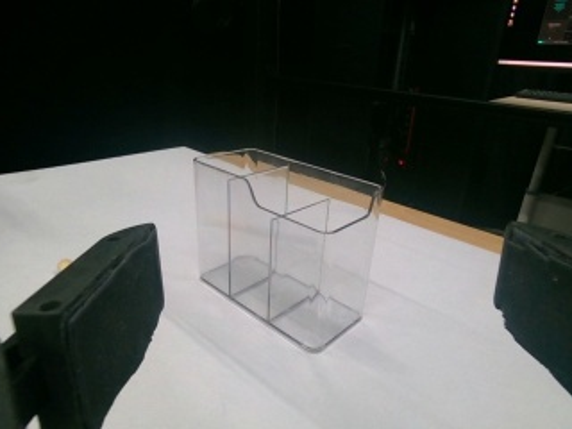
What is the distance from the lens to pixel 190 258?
0.355 meters

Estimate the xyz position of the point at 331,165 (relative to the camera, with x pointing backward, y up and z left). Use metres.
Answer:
(-1.779, 0.225, -0.209)

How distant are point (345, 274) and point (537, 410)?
0.429 ft

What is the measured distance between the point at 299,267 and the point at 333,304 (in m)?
0.036

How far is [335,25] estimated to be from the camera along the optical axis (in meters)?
1.571

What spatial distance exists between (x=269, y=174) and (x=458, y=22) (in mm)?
1664

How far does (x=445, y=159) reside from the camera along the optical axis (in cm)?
179.9

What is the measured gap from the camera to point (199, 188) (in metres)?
0.289

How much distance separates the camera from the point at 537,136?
1.742m

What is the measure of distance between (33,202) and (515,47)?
160.9 centimetres

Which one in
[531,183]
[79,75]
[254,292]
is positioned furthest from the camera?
[531,183]

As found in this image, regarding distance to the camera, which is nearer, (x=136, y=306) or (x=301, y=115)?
(x=136, y=306)

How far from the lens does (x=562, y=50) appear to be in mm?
1337

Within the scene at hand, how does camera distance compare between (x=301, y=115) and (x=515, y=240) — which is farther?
(x=301, y=115)

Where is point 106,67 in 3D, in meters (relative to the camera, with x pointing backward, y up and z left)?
(-1.126, 0.426, 0.519)

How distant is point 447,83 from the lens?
5.462ft

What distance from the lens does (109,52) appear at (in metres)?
1.123

